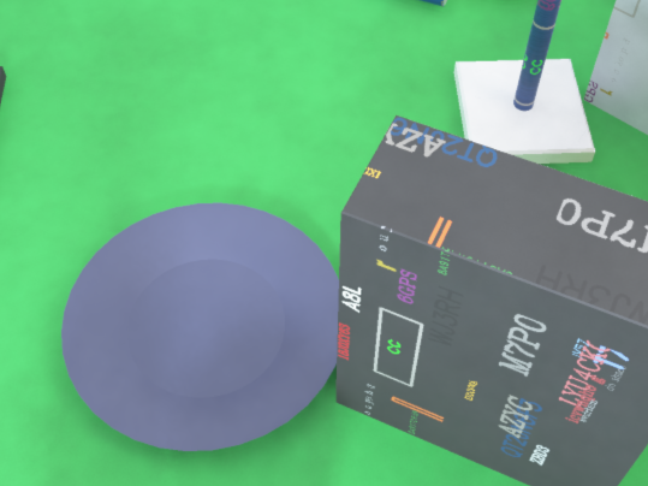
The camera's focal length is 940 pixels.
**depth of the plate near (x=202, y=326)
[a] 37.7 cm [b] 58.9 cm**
[b] 58.9 cm

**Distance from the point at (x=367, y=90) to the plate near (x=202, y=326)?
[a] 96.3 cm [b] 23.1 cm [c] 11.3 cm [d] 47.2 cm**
[b] 23.1 cm

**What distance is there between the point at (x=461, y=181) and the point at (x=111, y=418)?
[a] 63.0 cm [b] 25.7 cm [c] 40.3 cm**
[b] 25.7 cm

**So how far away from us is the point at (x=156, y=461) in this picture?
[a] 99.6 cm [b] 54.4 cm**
[b] 54.4 cm

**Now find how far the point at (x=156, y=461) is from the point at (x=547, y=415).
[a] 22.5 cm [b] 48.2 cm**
[a] 22.5 cm

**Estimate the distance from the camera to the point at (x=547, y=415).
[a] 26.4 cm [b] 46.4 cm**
[b] 46.4 cm

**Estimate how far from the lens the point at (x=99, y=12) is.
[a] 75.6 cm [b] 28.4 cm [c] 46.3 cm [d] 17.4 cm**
[a] 75.6 cm

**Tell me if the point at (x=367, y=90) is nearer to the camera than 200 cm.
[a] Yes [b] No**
[a] Yes

